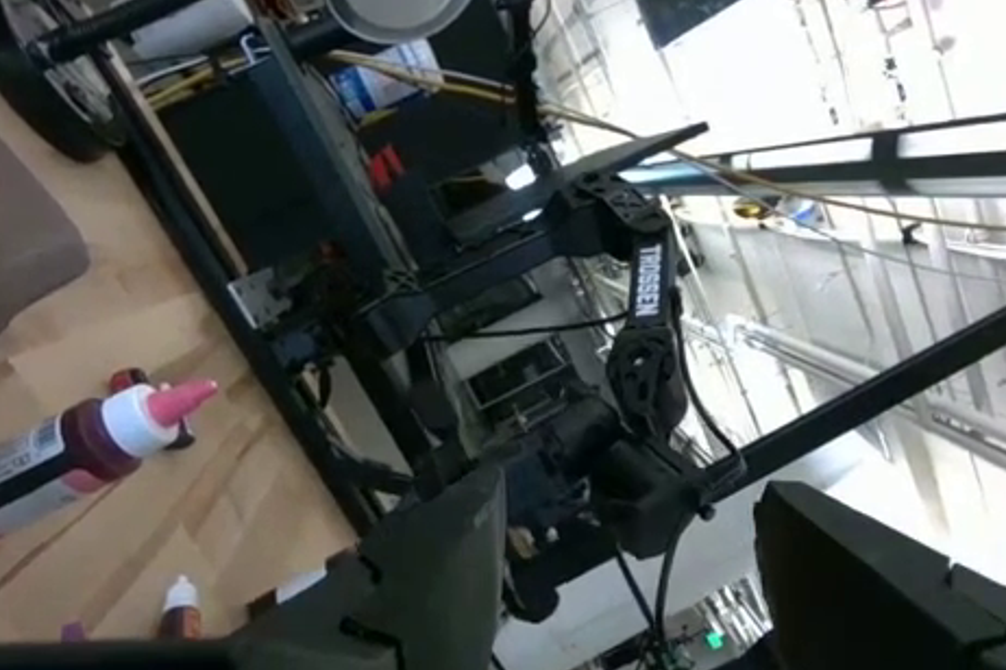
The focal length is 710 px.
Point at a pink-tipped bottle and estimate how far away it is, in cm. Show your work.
Pixel: (40, 470)
Edges: (42, 424), (79, 498)
Span in pixels = √((79 − 42)² + (498 − 424)²) = 83 px
Physical span ≈ 3.3 cm
Depth = focal length × physical span / span in pixels = 710 × 3.3 / 83 = 28.2 cm
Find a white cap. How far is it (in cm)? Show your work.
Pixel: (142, 436)
Edges: (121, 392), (155, 453)
Span in pixels = √((155 − 121)² + (453 − 392)²) = 70 px
Physical span ≈ 2.8 cm
Depth = focal length × physical span / span in pixels = 710 × 2.8 / 70 = 28.4 cm
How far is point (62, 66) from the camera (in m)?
0.580
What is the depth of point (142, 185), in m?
0.698
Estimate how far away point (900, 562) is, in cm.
7.6
